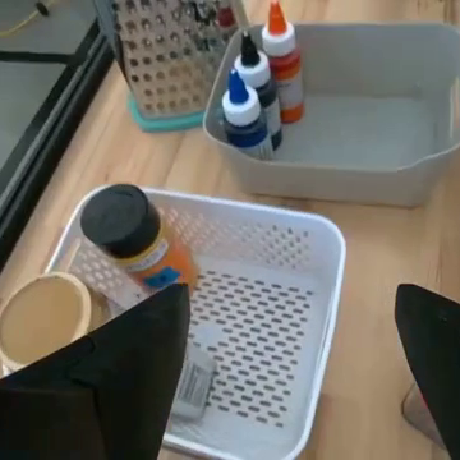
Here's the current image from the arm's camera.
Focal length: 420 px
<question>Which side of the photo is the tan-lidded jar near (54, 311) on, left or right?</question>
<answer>left</answer>
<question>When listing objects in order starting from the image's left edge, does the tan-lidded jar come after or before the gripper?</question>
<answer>before</answer>
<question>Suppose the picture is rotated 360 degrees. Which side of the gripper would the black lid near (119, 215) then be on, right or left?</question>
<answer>left</answer>
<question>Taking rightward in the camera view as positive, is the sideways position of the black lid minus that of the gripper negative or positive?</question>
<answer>negative</answer>
